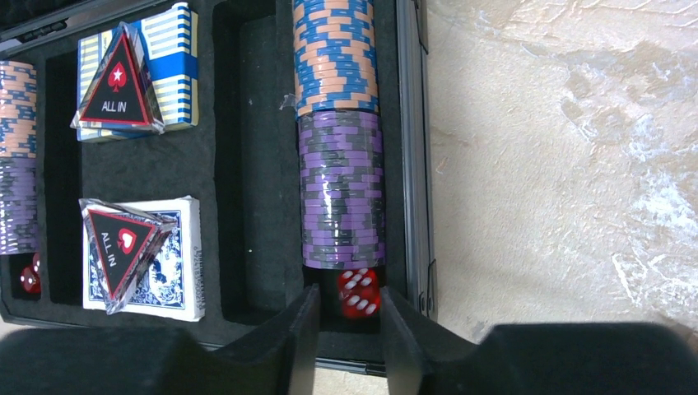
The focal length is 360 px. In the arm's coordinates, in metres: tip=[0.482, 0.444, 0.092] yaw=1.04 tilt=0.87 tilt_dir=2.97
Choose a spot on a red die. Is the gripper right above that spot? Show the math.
Red die: pixel (360, 292)
Spot straight below the gripper: (365, 283)
Offset right in the image ≈ -0.003 m
Offset up in the image ≈ -0.005 m
Image right, in the arm's axes = (cos(yaw), sin(yaw)) = (cos(1.04), sin(1.04)) = (0.506, 0.862)
Image up, in the arm's axes = (-sin(yaw), cos(yaw)) = (-0.862, 0.506)
Move = offset right × image right + offset up × image up = -0.003 × (0.506, 0.862) + (-0.005) × (-0.862, 0.506) = (0.003, -0.005) m
Goal = tip + move = (0.482, 0.444) + (0.003, -0.005) = (0.485, 0.439) m
Distance to move = √(0.003² + (-0.005)²) = 0.006 m
Lined up (within 0.02 m)? 0.006 < 0.02, so yes
